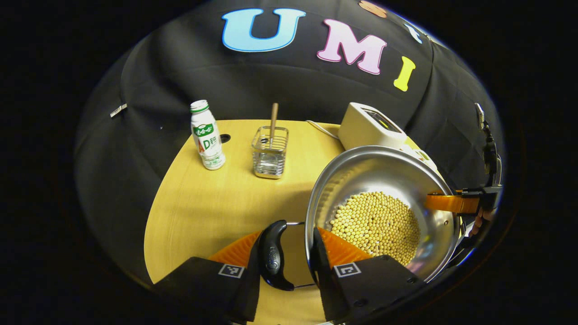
Please tell me the depth of the spot at <348, 79> as seen from the camera.
a: 35 cm
b: 56 cm
b
hey which is further back, the spot at <270, 245> or the spot at <188, 88>
a: the spot at <270, 245>
b: the spot at <188, 88>
b
What distance separates the spot at <188, 174> from the camera?
a: 31 cm
b: 46 cm
a
Camera-to-spot at <328, 96> range?
a: 96 cm
b: 218 cm
c: 145 cm
d: 63 cm
d
I want to know how far the spot at <193, 148> is from the camera.
a: 8 cm
b: 4 cm
c: 18 cm
d: 39 cm
d
Checking: how far is the spot at <404, 185> from my camera right now?
a: 5 cm
b: 21 cm
c: 42 cm
d: 11 cm
b
